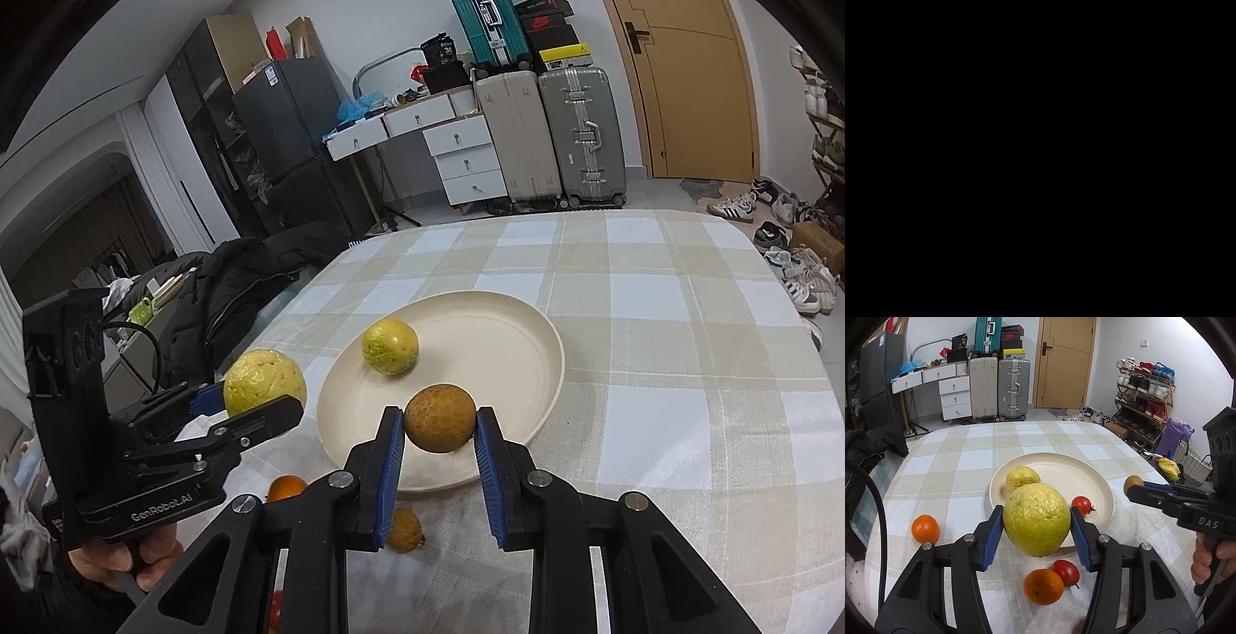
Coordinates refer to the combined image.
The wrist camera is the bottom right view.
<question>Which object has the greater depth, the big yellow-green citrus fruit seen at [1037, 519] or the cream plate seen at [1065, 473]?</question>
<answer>cream plate</answer>
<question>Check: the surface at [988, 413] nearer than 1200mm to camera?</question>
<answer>Nope</answer>
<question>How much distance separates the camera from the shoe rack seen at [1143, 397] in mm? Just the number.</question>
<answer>1395</answer>
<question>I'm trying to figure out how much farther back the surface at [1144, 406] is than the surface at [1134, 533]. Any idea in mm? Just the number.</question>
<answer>1117</answer>
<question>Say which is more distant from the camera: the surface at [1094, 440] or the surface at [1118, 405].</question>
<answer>surface at [1118, 405]</answer>
